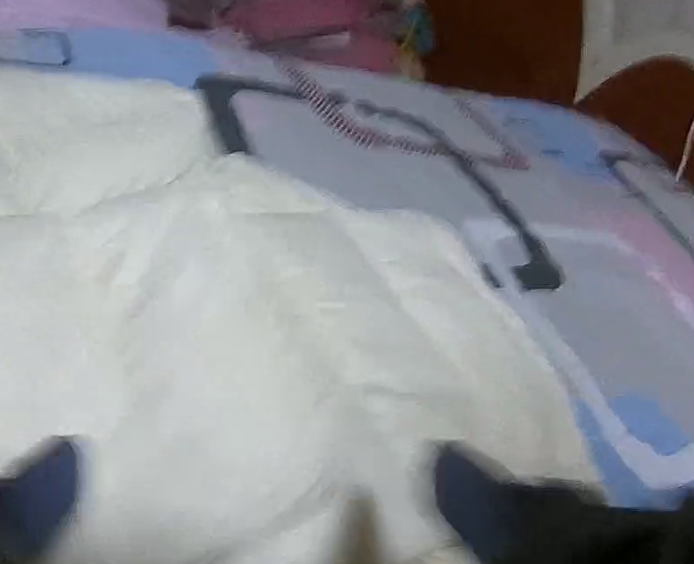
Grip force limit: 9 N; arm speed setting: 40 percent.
Say which is more distant from the camera: the spot at pixel column 636, row 198 or the cream puffy jacket at pixel column 57, row 290.
spot at pixel column 636, row 198

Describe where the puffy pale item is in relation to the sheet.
The puffy pale item is lying on top of the patterned sheet.

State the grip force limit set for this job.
9 N

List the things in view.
A puffy white or cream fabric item, a patterned sheet, some pink items at the back, a reddish-brown surface behind them, and dark gripper tips at the bottom edge.

Please tell me the depth of the patterned bedsheet at pixel column 657, row 309 as seen from the camera. (in cm) Digits only.
52.7

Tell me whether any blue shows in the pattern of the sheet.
Yes, it does.

